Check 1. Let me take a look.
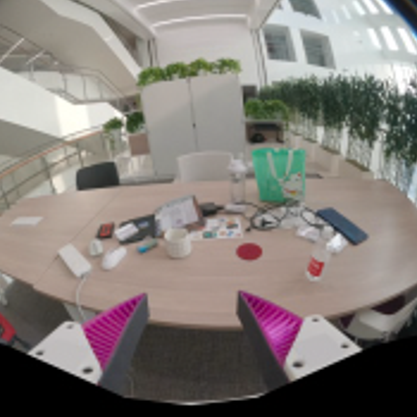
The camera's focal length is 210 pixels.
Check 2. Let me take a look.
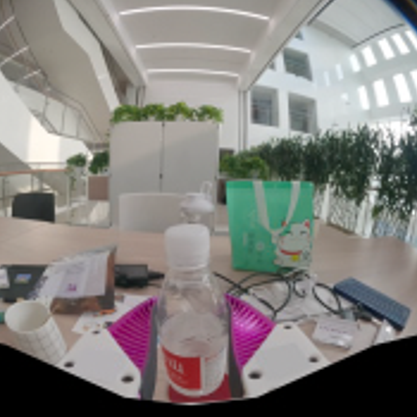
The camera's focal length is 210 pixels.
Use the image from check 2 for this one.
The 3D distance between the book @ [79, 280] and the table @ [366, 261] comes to 3.1 feet.
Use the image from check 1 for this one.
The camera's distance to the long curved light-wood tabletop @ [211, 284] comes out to 1.9 feet.
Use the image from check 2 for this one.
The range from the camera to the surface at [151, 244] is 2.4 feet.
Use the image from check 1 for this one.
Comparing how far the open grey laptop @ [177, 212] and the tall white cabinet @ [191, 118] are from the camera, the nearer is the open grey laptop.
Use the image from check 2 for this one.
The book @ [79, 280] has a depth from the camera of 1.2 feet.
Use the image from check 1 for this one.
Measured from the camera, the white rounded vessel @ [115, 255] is 2.2 feet away.
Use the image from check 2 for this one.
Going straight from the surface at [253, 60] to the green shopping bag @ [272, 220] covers 24.6 feet.
